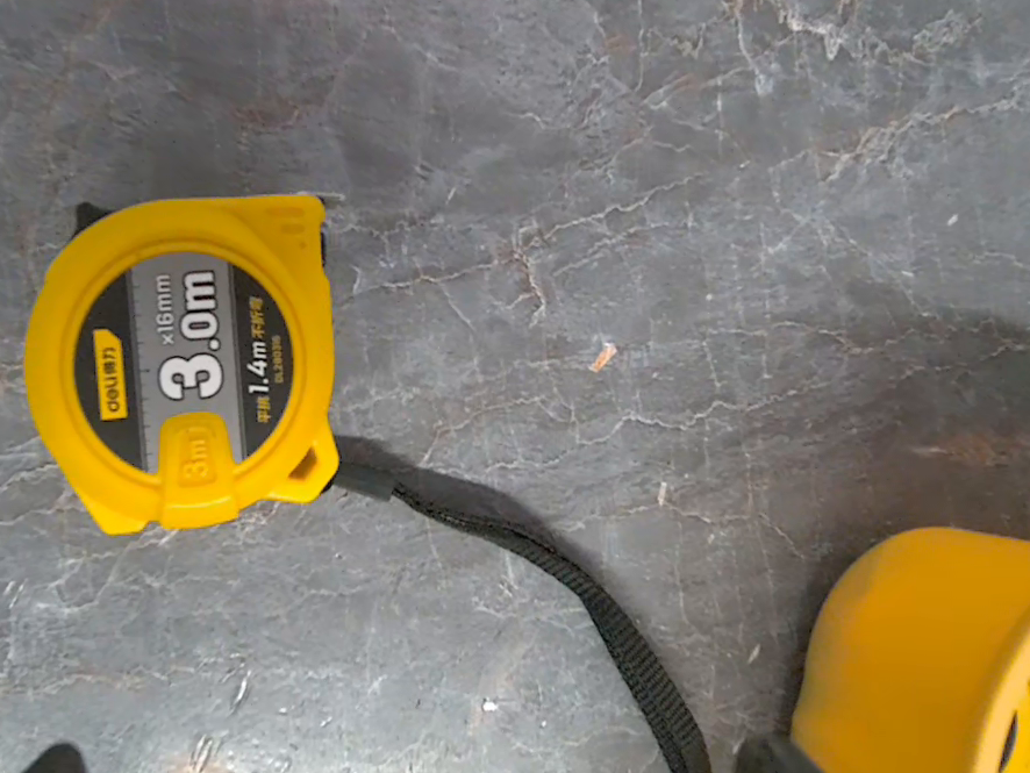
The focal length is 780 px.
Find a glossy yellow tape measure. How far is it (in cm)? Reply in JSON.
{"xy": [181, 314], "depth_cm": 14.7}
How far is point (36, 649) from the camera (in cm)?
17.2
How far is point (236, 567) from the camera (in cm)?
18.3
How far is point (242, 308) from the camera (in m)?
0.150
